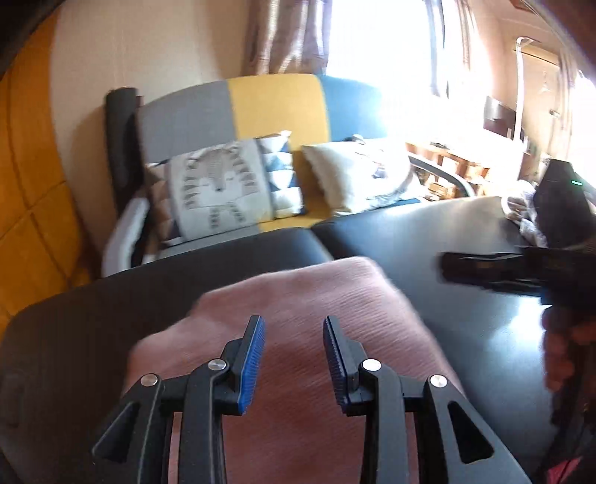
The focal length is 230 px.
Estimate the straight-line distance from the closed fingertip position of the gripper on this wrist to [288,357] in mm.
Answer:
40

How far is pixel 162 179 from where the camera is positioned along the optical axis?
643 mm

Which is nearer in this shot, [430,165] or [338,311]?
[338,311]

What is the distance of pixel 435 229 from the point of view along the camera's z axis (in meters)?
0.407

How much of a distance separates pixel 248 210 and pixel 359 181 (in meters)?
0.412

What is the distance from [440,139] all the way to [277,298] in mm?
1551

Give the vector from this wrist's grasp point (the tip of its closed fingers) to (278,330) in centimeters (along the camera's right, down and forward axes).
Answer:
(-1.1, 2.0, 4.0)

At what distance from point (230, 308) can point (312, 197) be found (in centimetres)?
74.5

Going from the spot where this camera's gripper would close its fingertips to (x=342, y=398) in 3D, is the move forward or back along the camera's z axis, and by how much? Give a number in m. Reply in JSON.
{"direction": "back", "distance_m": 0.062}

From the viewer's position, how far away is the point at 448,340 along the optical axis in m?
0.226

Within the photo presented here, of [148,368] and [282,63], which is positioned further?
[282,63]

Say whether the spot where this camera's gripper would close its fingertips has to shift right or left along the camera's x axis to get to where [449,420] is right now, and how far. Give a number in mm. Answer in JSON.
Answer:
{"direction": "right", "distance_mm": 47}

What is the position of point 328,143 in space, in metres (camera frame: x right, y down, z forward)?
(0.136, -0.446, 0.794)

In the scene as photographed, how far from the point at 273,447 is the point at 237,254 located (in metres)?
0.304

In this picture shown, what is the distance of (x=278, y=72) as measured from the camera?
76.2 cm

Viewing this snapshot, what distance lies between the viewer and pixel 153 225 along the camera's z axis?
73.3cm

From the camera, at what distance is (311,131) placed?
81.1cm

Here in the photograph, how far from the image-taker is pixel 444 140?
42.95 inches

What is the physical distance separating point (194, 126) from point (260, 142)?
264 mm

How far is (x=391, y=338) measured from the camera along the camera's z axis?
0.147 m

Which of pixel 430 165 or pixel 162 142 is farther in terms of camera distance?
pixel 430 165

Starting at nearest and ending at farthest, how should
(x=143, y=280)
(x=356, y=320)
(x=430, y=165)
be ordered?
1. (x=356, y=320)
2. (x=143, y=280)
3. (x=430, y=165)

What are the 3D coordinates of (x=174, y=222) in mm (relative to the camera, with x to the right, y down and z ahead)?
(-391, -123, 678)

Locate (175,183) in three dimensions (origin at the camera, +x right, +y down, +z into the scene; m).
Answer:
(-0.383, -0.248, 0.651)

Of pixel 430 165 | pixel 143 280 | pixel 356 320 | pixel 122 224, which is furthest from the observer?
pixel 430 165

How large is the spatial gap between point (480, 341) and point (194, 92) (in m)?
1.045

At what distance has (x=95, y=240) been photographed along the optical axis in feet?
3.104
